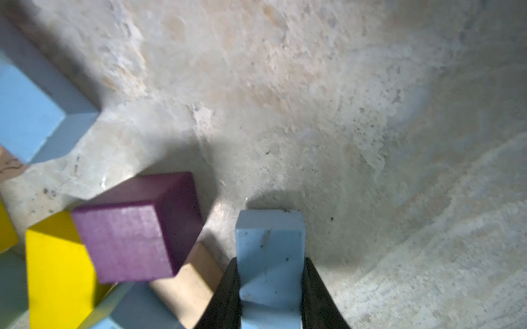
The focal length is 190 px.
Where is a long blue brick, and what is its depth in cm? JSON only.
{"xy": [130, 309], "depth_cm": 7.7}
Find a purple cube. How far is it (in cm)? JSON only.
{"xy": [140, 224], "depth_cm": 6.0}
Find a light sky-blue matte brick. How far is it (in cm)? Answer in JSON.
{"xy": [269, 231], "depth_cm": 7.4}
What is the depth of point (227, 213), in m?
0.093
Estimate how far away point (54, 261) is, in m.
0.082
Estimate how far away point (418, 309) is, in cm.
11.0
